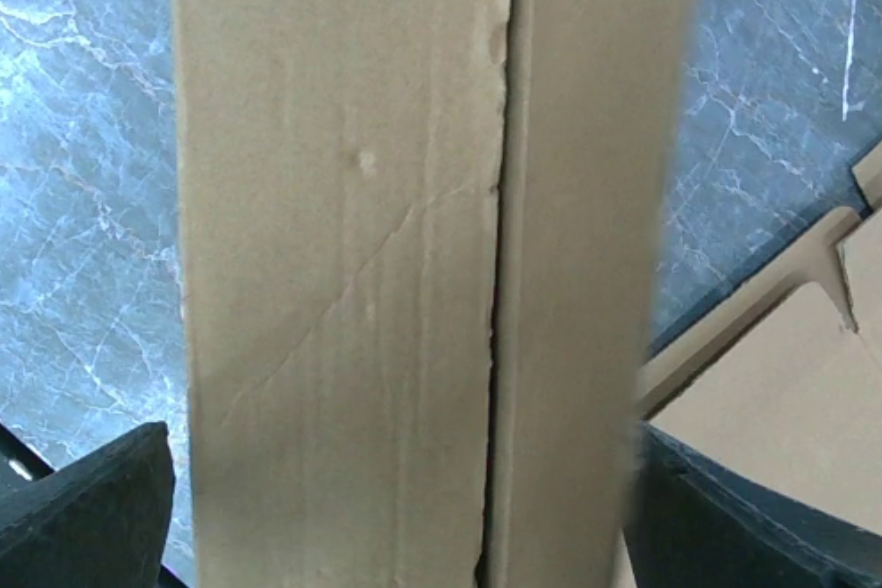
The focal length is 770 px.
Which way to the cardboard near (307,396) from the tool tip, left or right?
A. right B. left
B.
